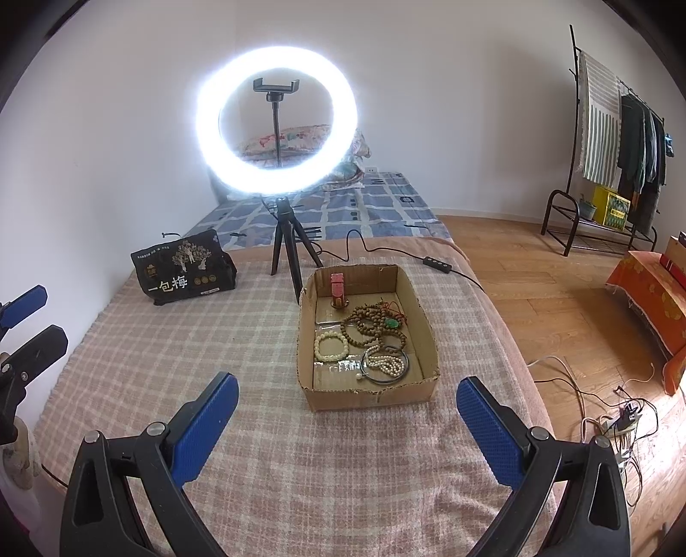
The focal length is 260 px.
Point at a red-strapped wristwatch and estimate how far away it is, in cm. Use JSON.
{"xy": [338, 289], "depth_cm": 44.2}
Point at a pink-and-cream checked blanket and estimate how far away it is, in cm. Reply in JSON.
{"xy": [214, 342], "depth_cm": 42.7}
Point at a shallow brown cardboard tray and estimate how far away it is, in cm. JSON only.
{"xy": [428, 338], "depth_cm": 34.2}
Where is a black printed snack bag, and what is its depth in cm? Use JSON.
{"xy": [185, 267], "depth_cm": 50.3}
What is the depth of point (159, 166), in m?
0.719
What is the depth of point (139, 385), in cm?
34.3
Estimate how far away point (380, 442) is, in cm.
28.3
